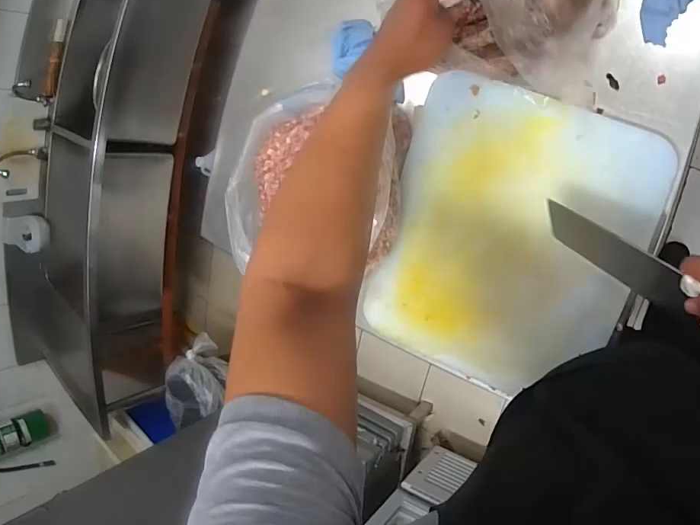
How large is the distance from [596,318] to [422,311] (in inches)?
9.36

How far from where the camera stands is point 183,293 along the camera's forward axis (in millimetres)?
2299

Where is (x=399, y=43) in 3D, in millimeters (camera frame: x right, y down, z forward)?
(41, -217, 432)

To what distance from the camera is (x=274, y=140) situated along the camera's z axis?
2.310 feet

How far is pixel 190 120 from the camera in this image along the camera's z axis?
1.864 m

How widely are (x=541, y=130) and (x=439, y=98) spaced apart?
5.81 inches

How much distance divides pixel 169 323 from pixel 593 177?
2160mm

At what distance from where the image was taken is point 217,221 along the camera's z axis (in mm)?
907

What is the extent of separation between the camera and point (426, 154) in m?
0.613

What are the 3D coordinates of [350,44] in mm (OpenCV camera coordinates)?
(-13, -330, 666)

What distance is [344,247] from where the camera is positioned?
0.388 m

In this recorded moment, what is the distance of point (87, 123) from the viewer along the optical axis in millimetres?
1545

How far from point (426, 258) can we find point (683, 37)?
1.499ft

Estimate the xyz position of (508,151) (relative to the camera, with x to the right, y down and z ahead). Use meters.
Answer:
(0.195, -0.140, 0.550)

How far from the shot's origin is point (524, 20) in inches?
15.56

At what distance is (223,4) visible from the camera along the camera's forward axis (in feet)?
5.302
